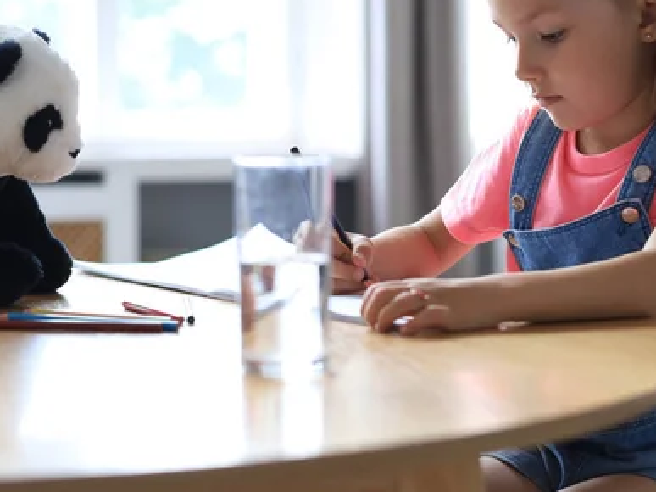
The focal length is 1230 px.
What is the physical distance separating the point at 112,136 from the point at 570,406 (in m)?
2.69

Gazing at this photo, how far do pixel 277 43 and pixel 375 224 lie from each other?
0.64 metres

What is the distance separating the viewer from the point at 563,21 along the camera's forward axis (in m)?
1.10

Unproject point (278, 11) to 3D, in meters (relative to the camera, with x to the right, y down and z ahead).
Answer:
(-0.13, -0.64, 3.32)

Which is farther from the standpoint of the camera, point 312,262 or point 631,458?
point 631,458

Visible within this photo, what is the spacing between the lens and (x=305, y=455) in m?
0.56

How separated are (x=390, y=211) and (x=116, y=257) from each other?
67 centimetres

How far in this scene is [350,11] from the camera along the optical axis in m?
3.09

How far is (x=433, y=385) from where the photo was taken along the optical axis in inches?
27.7

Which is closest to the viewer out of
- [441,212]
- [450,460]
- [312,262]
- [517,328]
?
[450,460]

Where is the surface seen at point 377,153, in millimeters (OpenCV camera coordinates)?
(118, -223, 2976)

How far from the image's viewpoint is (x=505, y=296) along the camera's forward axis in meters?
0.90

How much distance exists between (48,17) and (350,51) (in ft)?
2.65

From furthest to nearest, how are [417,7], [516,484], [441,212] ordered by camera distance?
[417,7] > [441,212] > [516,484]

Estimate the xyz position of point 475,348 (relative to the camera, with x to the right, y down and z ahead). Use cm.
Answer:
(10, 7, 82)

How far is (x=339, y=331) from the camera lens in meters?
0.90

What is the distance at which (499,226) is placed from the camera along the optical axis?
1.30 metres

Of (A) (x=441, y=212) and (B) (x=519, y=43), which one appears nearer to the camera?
(B) (x=519, y=43)

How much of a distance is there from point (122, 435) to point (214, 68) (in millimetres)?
2822

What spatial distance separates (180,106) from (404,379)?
8.82 ft

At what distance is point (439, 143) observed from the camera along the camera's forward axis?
115 inches

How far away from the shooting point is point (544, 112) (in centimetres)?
126

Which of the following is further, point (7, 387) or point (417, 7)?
point (417, 7)
